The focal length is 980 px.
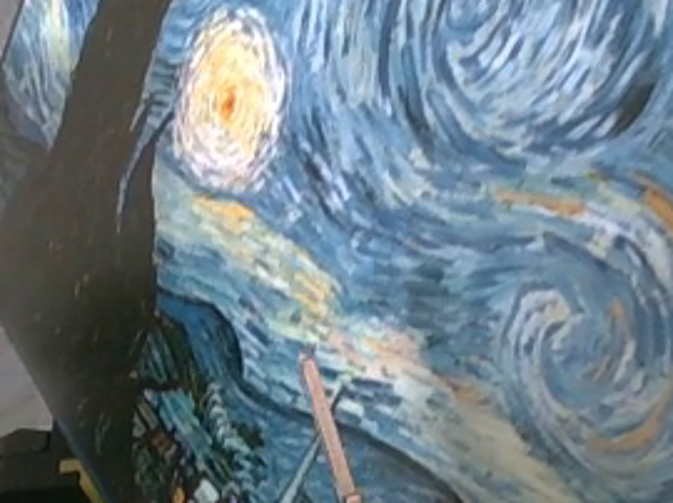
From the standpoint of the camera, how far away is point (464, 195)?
0.09 m

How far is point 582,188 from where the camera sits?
8.5 cm

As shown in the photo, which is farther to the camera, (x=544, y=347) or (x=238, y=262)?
(x=238, y=262)

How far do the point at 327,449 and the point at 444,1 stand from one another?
0.160 ft

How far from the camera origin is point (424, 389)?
0.10m

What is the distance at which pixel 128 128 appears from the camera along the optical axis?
0.14 meters

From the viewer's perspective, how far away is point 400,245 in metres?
0.10

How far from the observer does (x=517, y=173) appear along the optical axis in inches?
3.56

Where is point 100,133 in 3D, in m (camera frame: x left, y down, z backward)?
(0.034, -0.017, -0.143)

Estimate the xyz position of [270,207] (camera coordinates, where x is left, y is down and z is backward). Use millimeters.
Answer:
(7, -5, -114)

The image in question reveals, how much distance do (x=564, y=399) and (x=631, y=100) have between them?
0.088ft

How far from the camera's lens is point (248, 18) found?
120mm

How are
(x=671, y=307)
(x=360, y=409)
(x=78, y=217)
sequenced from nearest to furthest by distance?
(x=671, y=307) → (x=360, y=409) → (x=78, y=217)

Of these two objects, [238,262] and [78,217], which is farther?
[78,217]

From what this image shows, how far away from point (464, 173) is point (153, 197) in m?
0.05

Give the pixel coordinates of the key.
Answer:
(337,464)

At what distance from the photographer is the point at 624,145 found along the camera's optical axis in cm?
8.2

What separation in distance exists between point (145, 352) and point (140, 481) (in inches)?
0.69
